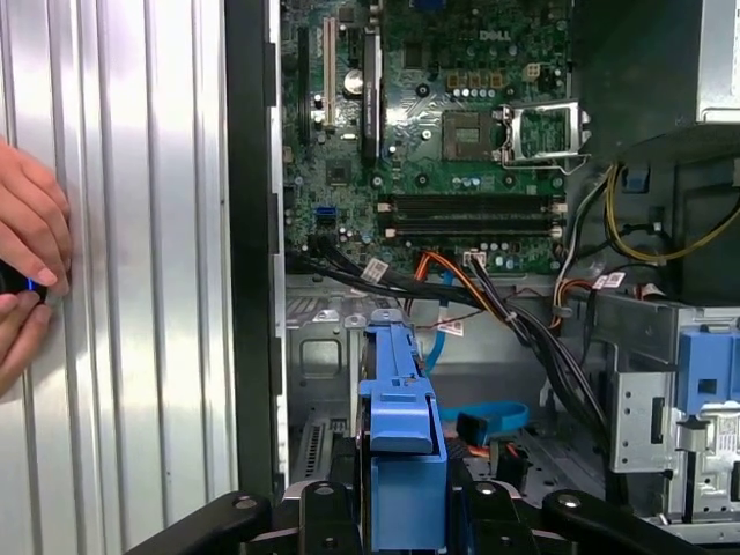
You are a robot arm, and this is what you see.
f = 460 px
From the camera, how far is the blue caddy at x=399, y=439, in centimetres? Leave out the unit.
12.6
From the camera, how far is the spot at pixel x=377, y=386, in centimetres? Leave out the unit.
15.3
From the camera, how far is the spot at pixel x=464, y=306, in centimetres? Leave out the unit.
36.3
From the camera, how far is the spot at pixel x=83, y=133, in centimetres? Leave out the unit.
39.4
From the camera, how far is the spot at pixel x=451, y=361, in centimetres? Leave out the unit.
42.3
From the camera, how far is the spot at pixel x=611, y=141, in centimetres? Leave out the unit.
34.0
